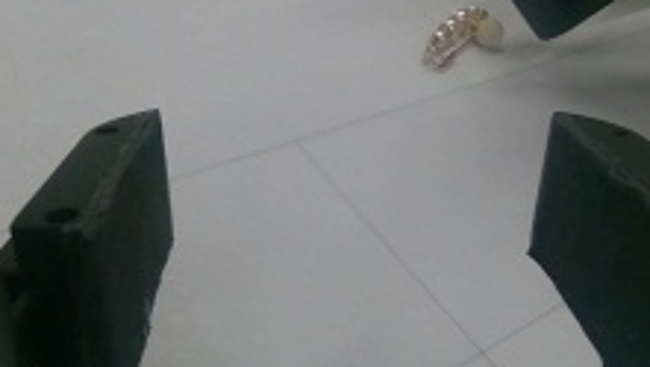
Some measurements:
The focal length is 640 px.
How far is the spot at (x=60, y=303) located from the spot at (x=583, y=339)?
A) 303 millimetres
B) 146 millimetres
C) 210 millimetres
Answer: B
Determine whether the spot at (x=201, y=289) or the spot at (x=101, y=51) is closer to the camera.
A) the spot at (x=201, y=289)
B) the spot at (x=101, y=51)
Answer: A
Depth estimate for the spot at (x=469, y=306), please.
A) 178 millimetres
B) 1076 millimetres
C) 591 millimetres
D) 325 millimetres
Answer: A
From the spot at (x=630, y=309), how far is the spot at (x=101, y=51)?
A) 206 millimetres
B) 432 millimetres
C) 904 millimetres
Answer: A
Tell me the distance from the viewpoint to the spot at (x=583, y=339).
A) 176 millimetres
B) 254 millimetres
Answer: A
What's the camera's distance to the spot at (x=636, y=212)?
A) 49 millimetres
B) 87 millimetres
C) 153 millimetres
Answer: B
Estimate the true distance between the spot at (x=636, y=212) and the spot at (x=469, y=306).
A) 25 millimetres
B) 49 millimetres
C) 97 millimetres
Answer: C
